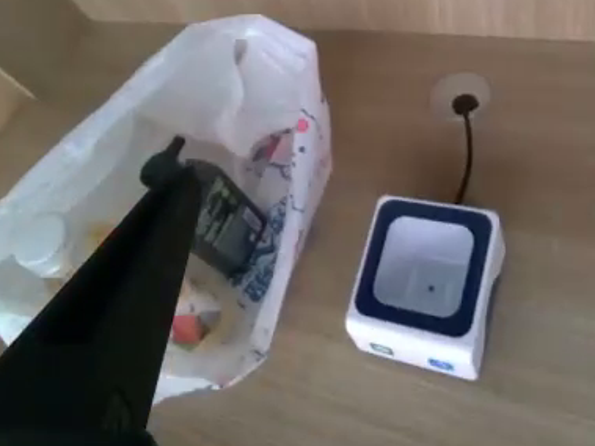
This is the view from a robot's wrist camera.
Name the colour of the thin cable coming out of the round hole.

Black

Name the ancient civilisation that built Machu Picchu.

The Inca

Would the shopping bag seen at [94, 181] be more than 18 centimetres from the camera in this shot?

Yes.

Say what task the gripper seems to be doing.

Packing or unpacking a bag

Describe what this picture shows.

A dark gripper reaches over an open white plastic bag holding a dark bottle and other items, beside a white device with a dark blue frame on a wooden surface.

